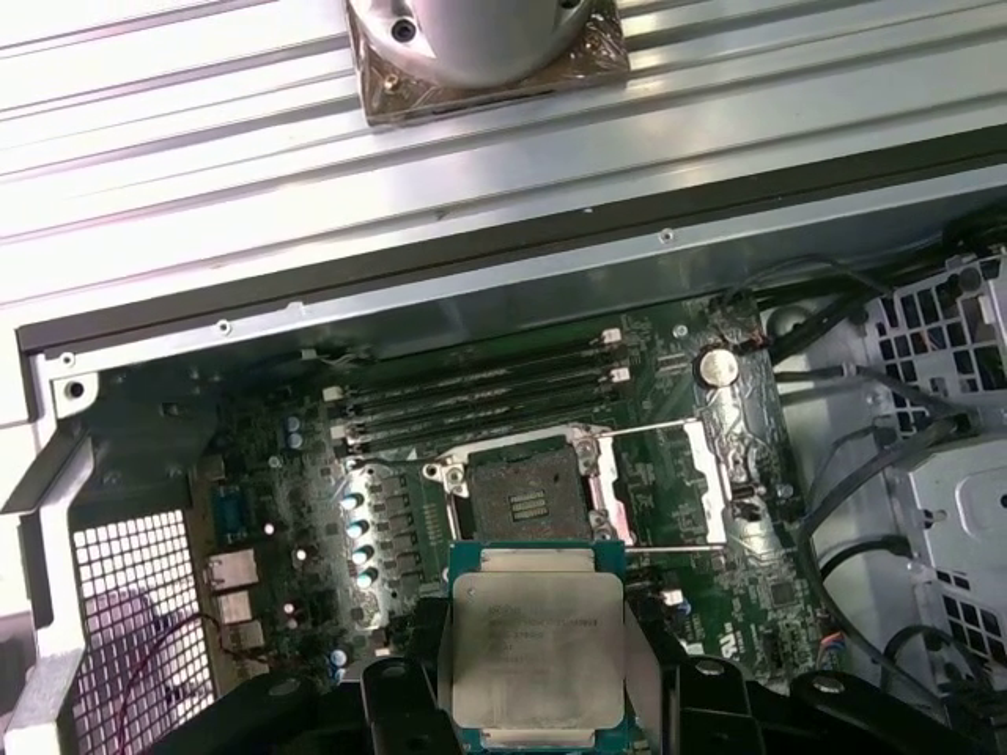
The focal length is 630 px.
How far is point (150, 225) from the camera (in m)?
0.371
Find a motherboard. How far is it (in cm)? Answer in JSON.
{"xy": [631, 428], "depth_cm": 33.0}
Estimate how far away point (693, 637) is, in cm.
32.4
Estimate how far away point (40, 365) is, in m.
0.193
